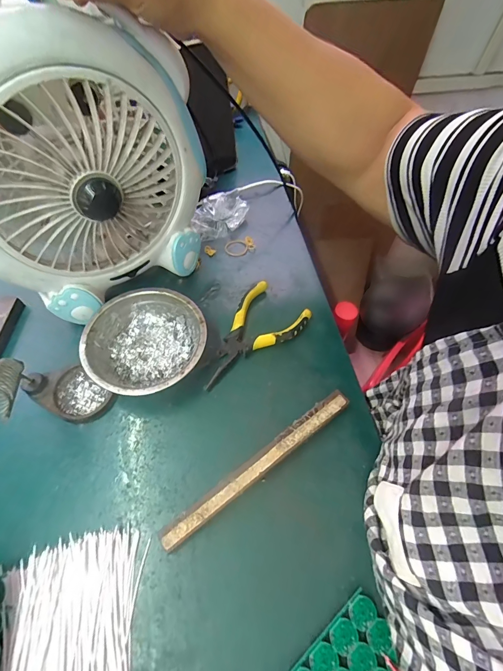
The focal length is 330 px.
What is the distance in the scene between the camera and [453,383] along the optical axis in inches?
8.15

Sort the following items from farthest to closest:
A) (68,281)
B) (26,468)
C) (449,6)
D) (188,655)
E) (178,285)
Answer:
(449,6)
(178,285)
(68,281)
(26,468)
(188,655)

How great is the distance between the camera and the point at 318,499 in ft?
0.999

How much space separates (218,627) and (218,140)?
64.2 cm

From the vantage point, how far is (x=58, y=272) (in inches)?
13.22

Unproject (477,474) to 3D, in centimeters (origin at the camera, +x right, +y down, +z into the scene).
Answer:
(12.6, 7.8, 18.3)

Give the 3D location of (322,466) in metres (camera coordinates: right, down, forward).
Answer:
(0.068, 0.127, 0.317)

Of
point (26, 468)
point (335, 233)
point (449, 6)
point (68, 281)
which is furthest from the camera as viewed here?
point (335, 233)

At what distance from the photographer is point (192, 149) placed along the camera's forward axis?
0.341 metres

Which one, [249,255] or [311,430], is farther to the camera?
[249,255]

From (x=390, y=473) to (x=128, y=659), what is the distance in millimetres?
243

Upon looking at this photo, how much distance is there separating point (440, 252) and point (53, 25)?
1.031 feet

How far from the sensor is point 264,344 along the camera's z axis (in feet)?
1.241

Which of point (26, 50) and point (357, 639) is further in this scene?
point (357, 639)

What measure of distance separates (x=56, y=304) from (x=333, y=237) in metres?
0.707

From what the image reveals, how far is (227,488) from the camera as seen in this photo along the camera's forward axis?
296 millimetres

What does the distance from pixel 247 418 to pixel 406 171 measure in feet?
0.864

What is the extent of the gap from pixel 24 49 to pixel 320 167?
0.814ft

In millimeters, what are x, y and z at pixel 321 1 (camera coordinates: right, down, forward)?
(105, -498, 488)

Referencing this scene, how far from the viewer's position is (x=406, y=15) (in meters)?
0.506

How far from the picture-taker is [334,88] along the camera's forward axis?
277 mm

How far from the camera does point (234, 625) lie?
0.259 metres

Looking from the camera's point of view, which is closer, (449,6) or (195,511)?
(195,511)
